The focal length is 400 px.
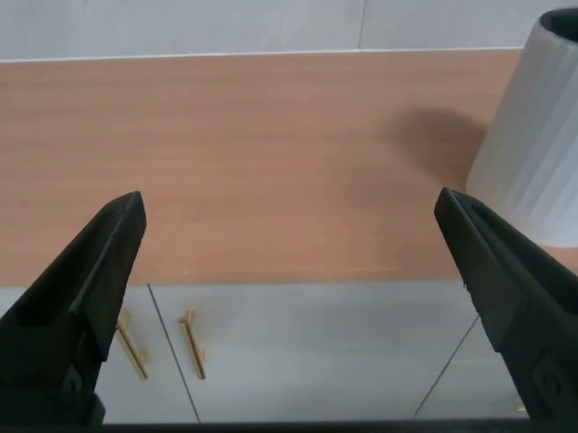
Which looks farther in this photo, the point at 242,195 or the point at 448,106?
the point at 448,106

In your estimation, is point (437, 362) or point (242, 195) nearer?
point (242, 195)

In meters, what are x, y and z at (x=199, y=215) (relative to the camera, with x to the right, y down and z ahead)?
(-0.107, -0.001, 0.459)

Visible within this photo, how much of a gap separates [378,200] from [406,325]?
16.6 centimetres

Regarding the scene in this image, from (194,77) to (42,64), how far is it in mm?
341

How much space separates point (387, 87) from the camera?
735mm

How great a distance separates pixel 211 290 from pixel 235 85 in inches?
17.80

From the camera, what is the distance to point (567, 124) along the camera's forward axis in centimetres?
36.3

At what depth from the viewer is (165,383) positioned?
0.600m

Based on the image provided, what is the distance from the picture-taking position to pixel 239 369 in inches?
22.73

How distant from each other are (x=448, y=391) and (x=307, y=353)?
0.340 m

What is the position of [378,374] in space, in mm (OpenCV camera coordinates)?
(145, 256, 636)

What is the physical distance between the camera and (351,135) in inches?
23.79

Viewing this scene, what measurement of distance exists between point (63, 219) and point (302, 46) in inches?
24.29

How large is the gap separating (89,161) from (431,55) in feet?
2.364

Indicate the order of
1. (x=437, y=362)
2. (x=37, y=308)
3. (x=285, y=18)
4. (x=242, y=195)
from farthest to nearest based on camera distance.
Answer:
(x=285, y=18)
(x=437, y=362)
(x=242, y=195)
(x=37, y=308)

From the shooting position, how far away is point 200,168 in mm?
528

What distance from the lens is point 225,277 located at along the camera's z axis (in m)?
0.395

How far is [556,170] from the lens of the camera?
1.270 feet

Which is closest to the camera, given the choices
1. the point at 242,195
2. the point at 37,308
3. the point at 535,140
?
the point at 37,308

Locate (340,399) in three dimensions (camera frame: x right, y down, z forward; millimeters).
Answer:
(94, 340, 722)

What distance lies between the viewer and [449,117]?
2.142ft

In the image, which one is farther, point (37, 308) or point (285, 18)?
point (285, 18)
